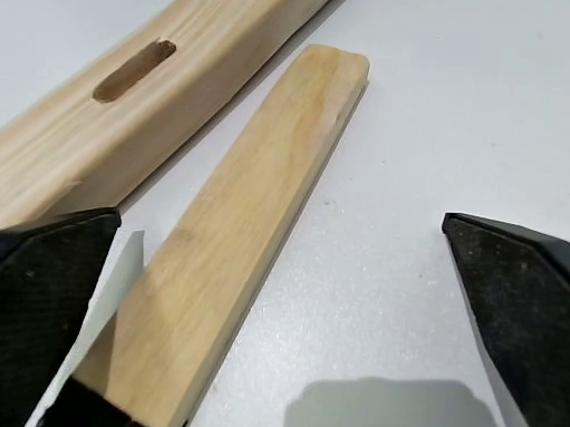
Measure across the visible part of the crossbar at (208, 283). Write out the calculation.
Actual span ≈ 13.2 cm
Edges: (123, 409), (362, 56)
Span in the image = sqrt((362 - 123)^2 + (409 - 56)^2) = 426 px
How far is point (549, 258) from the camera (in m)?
0.063
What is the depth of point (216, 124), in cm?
13.2
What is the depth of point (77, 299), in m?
0.077
